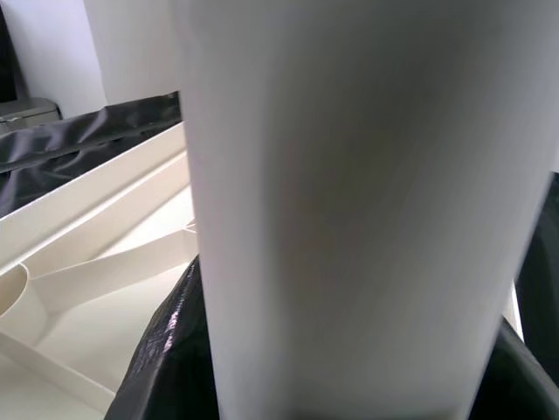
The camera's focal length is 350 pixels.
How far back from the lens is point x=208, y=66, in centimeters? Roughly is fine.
Approx. 4 centimeters

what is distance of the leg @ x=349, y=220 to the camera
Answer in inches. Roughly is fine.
Approx. 2 inches

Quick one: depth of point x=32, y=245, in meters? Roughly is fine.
Approx. 0.23 meters

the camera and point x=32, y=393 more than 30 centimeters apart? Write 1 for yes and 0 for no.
0

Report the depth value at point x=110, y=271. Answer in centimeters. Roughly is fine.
Approx. 22 centimeters

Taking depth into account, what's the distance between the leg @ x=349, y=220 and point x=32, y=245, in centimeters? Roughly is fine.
Approx. 25 centimeters

